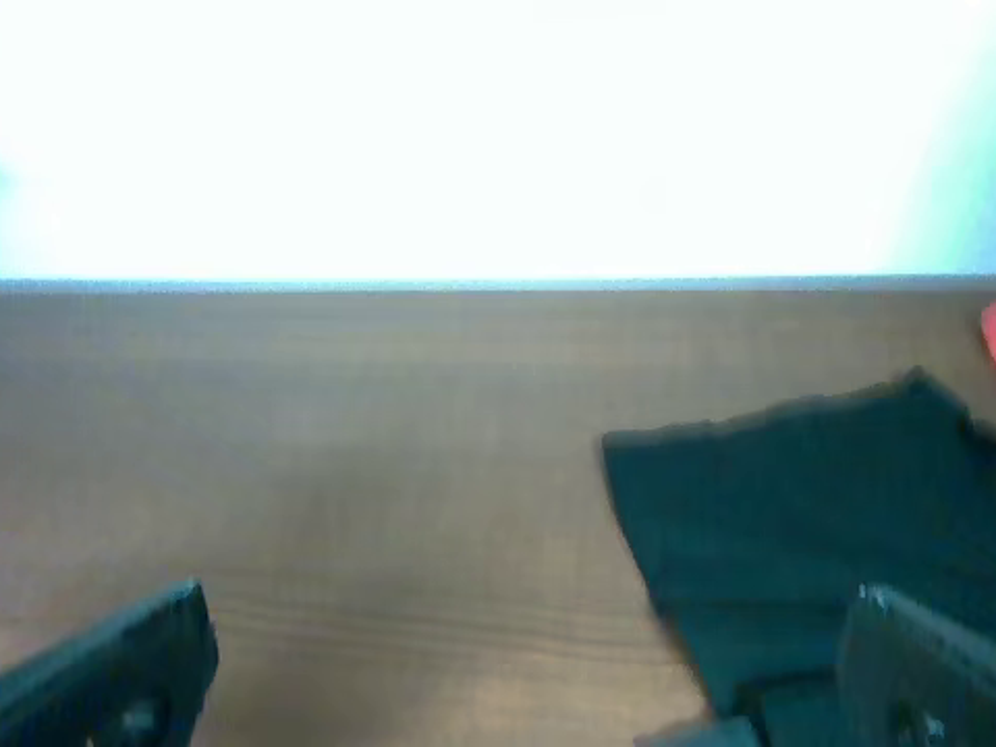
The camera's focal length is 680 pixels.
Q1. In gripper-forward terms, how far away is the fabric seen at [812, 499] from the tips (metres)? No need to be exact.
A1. 0.31m

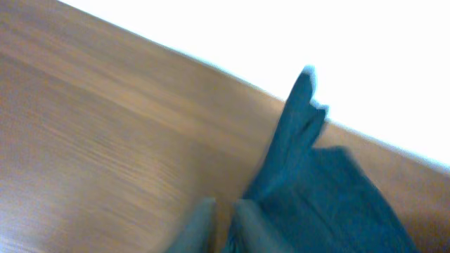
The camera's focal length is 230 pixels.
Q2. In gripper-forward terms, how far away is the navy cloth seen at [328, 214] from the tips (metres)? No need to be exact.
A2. 0.21m

